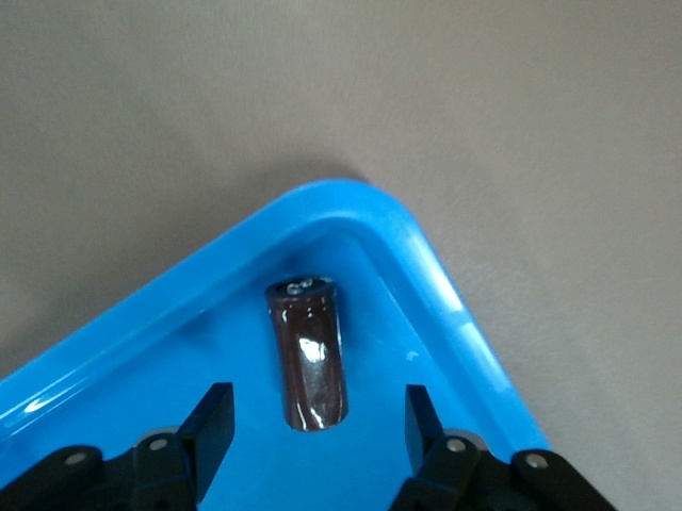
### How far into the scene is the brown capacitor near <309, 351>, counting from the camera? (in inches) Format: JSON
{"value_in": 6.6}

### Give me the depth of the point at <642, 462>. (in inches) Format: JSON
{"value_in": 8.8}

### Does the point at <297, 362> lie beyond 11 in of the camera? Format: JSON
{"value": false}

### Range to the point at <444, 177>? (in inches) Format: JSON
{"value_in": 7.1}

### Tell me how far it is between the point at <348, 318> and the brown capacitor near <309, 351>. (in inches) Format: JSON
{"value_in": 1.2}

